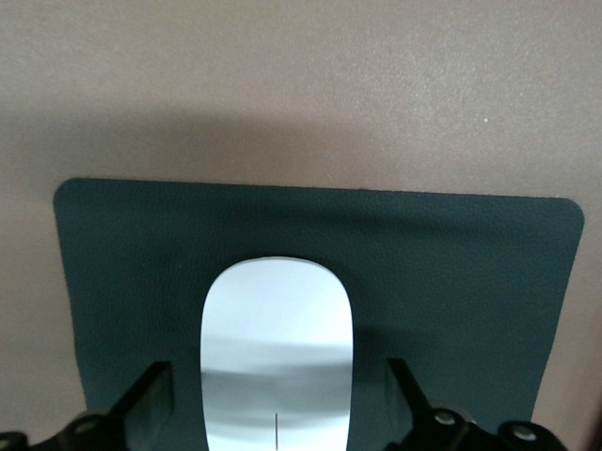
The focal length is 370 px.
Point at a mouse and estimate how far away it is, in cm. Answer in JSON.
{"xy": [277, 357], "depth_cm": 14.6}
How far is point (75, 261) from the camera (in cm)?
14.6
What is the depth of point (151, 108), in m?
0.13
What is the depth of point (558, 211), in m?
0.14
